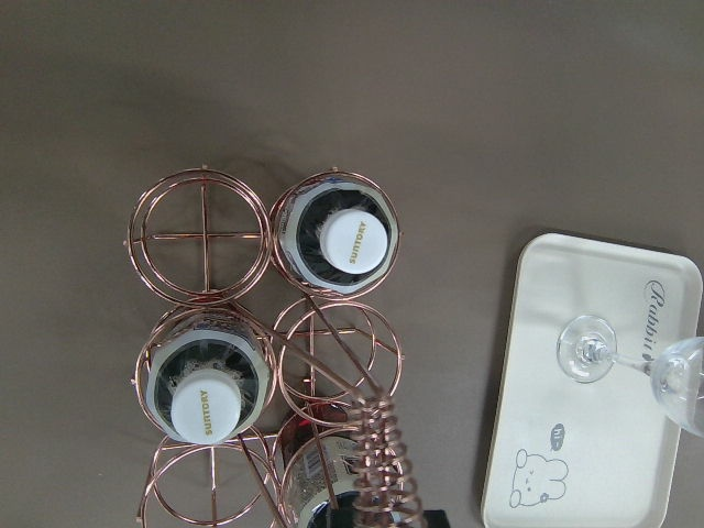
estimated depth of the point at (618,108) = 51.9 cm
the point at (420,103) camera distance = 46.8 cm
the point at (516,451) camera distance = 50.6 cm
estimated depth of the point at (458,229) = 48.2 cm
the point at (520,402) z distance from camera = 50.5 cm
depth to the point at (281,160) = 44.0 cm
